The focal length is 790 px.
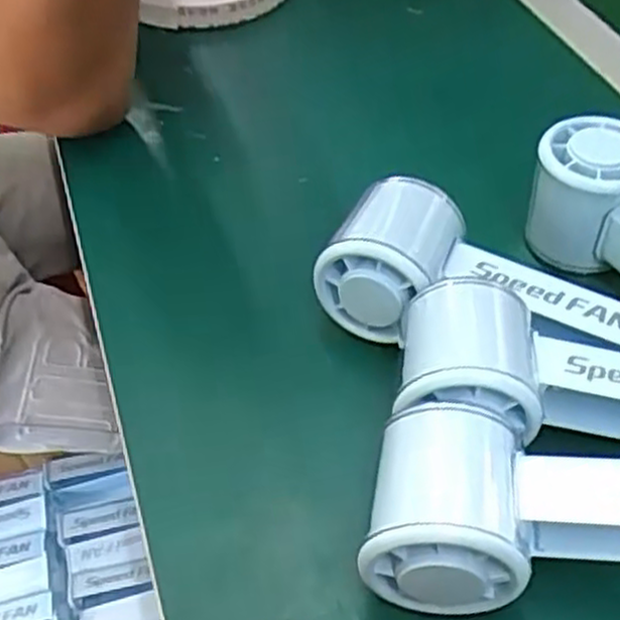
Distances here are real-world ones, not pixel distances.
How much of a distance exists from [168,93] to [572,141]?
0.27m

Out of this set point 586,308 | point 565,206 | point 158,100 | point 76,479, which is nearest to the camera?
point 586,308

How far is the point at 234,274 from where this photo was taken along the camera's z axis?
0.47 meters

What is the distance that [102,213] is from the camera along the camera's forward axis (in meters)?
0.48

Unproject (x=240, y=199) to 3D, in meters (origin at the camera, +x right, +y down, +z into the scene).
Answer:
(-0.044, -0.071, 0.518)

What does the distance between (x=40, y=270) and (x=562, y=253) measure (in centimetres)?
57.8

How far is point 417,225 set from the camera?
1.174ft

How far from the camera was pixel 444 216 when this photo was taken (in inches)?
14.45

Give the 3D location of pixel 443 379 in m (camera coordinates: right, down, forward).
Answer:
(0.049, 0.026, 0.287)

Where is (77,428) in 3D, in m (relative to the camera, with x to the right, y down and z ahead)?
(-0.193, 0.100, 0.668)

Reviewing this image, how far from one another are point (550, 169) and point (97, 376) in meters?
0.43

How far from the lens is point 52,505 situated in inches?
30.11

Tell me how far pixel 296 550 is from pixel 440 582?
67 mm

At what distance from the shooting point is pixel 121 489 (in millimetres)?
773

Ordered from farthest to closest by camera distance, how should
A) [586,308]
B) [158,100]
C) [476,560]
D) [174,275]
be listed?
[158,100], [174,275], [586,308], [476,560]

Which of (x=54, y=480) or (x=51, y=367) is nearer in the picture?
(x=51, y=367)

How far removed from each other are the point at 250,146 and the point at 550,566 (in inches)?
13.10

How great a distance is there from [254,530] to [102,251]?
0.21 m

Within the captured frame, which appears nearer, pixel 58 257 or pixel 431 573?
pixel 431 573

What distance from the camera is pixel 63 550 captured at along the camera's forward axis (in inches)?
28.85

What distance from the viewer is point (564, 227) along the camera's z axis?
388 millimetres

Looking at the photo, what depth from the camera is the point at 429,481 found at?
0.900 ft
